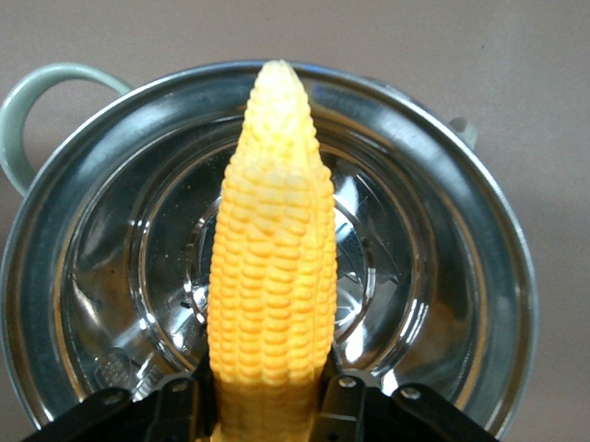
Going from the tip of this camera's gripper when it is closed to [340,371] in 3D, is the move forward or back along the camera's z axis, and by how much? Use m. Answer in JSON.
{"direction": "back", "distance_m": 0.036}

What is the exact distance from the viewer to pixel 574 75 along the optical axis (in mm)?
256

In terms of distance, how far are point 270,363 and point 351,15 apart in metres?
0.24

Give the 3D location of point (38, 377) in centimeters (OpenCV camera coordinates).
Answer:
(-11.8, 7.1, 16.1)

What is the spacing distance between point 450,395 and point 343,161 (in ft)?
0.43

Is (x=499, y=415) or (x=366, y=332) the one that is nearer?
(x=499, y=415)

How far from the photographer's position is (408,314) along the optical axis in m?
0.21

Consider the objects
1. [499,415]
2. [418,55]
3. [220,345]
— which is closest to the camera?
[220,345]

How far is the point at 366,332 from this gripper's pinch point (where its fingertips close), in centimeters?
8.6

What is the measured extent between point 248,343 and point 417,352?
120mm

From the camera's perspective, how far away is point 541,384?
303mm

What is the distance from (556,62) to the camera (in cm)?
25.5

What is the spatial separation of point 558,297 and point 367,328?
17.8cm

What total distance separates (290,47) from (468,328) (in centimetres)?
21.7

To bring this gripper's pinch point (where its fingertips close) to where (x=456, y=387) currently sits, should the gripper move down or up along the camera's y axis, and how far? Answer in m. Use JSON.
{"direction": "down", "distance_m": 0.022}

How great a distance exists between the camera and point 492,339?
6.50 inches

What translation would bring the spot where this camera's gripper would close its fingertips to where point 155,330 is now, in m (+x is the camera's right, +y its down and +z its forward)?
(-0.073, 0.004, 0.047)

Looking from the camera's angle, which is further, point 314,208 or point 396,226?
point 396,226

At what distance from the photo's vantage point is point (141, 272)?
0.682 feet

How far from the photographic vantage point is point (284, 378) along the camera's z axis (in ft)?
0.41

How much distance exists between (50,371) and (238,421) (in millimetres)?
101

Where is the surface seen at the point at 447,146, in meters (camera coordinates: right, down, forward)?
(0.061, -0.031, 0.144)

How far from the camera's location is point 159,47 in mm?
261

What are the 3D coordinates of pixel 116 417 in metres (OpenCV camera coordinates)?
(-0.052, 0.056, 0.101)

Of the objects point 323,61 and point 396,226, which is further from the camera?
point 323,61

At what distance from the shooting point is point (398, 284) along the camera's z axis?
0.22m

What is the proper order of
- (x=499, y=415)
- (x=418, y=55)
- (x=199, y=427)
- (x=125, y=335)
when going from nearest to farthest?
1. (x=199, y=427)
2. (x=499, y=415)
3. (x=125, y=335)
4. (x=418, y=55)
